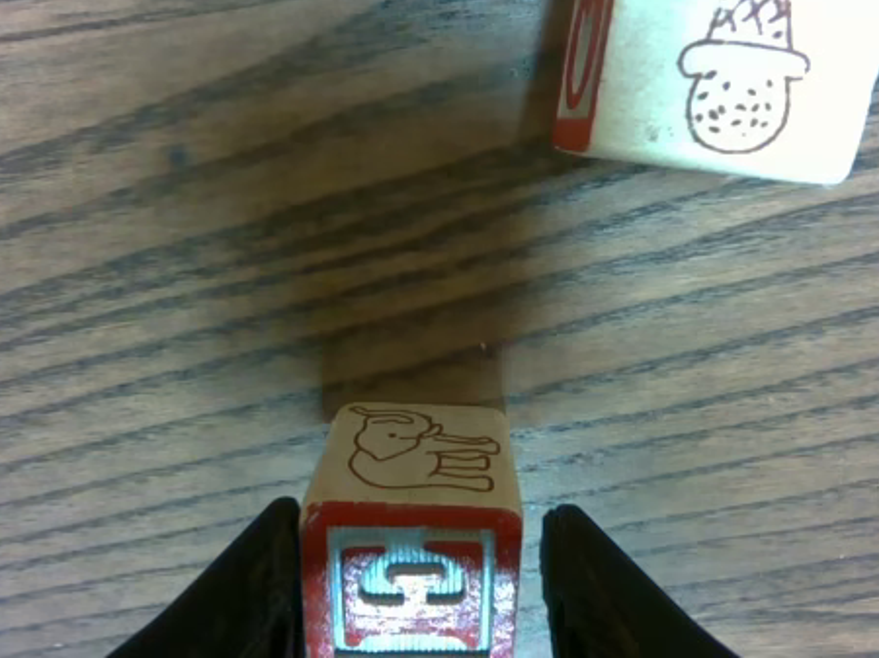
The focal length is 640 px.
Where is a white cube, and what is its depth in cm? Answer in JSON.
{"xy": [723, 59], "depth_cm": 6.9}
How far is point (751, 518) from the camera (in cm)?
11.8
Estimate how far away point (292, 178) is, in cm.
10.2
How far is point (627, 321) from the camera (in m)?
0.11
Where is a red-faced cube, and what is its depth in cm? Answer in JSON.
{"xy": [411, 524], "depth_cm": 8.1}
